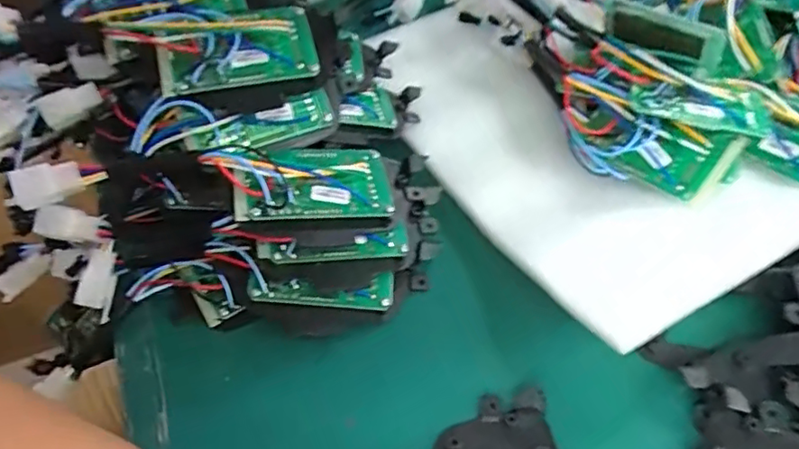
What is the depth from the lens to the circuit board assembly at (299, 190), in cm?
30.6
